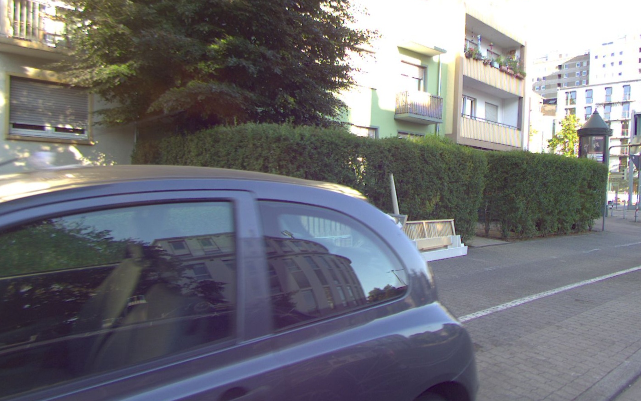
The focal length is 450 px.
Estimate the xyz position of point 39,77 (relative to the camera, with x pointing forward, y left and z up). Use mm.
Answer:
(11639, 6915, 2941)

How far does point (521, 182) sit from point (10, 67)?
13070 millimetres

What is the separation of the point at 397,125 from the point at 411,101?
3.94 ft

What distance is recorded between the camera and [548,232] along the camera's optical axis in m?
13.3

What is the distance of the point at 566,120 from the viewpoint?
64.7 meters

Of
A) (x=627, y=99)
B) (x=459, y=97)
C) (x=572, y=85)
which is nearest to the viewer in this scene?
(x=459, y=97)

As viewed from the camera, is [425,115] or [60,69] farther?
[425,115]

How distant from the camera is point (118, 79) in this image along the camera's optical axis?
950cm

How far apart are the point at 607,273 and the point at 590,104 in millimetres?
77494

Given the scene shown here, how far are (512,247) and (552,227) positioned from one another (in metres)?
3.52

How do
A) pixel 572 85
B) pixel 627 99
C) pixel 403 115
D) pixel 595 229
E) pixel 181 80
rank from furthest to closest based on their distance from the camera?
pixel 572 85 > pixel 627 99 > pixel 403 115 > pixel 595 229 > pixel 181 80

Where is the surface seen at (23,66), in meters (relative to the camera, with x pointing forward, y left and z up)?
(11.41, 7.17, 3.14)

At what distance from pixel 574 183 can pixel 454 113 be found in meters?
8.05

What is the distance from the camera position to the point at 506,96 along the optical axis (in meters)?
25.5

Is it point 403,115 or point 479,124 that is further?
point 479,124

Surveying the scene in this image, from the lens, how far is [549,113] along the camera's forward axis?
251 feet

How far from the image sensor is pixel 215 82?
8.36 m

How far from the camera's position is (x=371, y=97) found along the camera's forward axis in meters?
18.1

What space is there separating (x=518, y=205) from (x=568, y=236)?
2166 millimetres

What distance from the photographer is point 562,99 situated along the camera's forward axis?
75857 millimetres

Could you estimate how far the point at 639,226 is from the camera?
54.2 feet

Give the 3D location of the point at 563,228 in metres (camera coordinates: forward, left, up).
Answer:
(13.87, -7.68, -0.85)

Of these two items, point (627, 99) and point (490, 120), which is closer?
point (490, 120)
